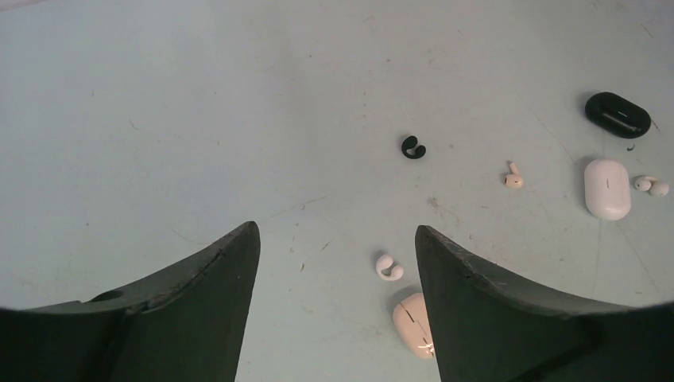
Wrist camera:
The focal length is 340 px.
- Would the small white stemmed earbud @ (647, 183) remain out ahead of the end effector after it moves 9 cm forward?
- Yes.
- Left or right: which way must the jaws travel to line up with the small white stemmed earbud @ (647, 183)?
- I'd say right.
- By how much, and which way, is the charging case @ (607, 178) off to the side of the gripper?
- Roughly 27.8 cm to the right.
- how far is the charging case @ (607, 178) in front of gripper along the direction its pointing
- About 14.8 cm, forward only.
